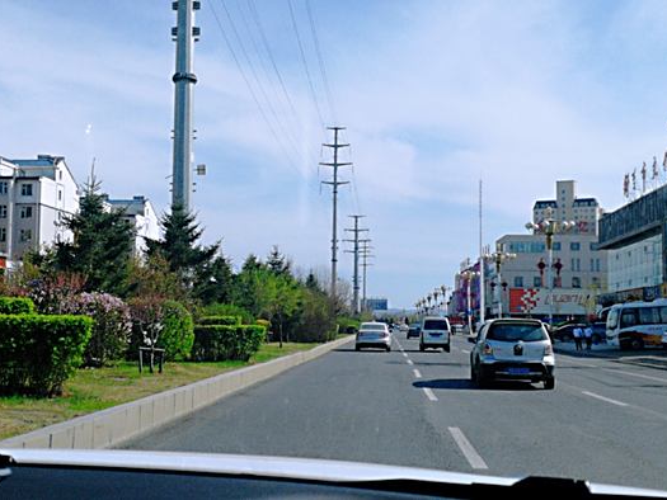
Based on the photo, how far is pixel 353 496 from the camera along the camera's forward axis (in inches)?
85.0

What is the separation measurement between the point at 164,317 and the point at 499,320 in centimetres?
914

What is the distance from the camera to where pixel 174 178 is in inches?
1431

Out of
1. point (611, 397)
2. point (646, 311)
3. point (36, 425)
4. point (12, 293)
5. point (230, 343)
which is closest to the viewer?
point (36, 425)

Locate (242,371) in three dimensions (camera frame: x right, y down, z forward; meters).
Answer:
(-2.23, 2.95, 19.11)

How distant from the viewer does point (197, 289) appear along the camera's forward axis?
4838 cm

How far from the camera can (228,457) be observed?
2.79 metres

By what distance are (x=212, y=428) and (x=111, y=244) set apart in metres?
25.9

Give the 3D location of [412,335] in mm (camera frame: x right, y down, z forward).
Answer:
(7342, 8007, 73693)

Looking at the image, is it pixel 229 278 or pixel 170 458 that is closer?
pixel 170 458

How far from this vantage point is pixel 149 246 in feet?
158

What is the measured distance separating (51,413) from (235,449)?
10.1 feet

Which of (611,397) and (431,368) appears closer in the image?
(611,397)

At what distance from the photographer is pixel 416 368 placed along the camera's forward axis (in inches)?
1020

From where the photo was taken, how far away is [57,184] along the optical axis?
7453cm

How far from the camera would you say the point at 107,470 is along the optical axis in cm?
242

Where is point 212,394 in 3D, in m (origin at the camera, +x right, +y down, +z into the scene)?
(-2.39, 2.86, 15.55)

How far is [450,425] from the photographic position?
11598 millimetres

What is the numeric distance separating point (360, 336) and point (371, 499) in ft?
129

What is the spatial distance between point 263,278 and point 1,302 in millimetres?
40003

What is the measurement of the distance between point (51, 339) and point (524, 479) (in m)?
11.4

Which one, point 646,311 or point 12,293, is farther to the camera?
point 646,311

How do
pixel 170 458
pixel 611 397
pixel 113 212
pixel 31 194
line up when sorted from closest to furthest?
pixel 170 458 < pixel 611 397 < pixel 113 212 < pixel 31 194
